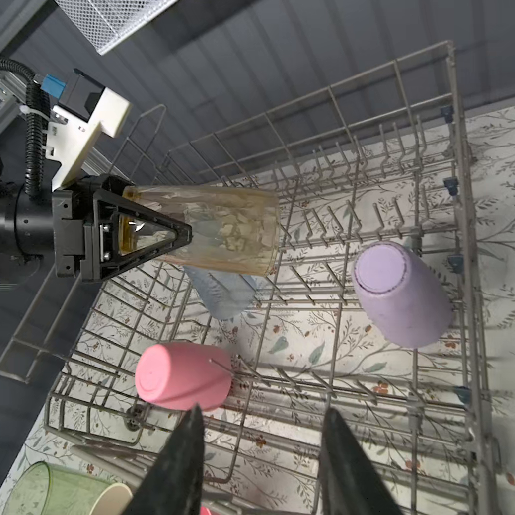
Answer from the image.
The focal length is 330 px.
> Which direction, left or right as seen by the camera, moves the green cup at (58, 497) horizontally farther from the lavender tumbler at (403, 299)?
Left
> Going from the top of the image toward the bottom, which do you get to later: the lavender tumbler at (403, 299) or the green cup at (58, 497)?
The green cup
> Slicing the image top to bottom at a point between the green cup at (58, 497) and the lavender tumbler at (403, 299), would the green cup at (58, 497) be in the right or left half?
Left
